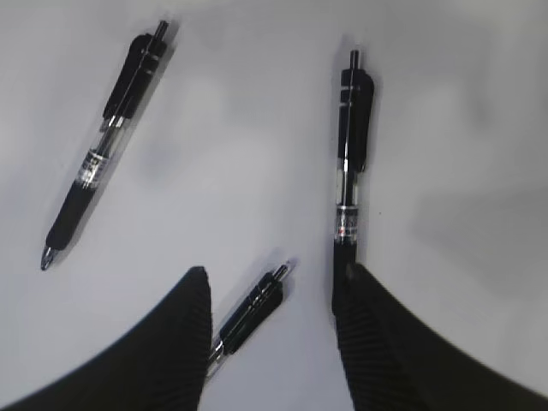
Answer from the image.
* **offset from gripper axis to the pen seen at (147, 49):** 59 millimetres left and 50 millimetres up.
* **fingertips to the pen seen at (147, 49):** 142 millimetres.
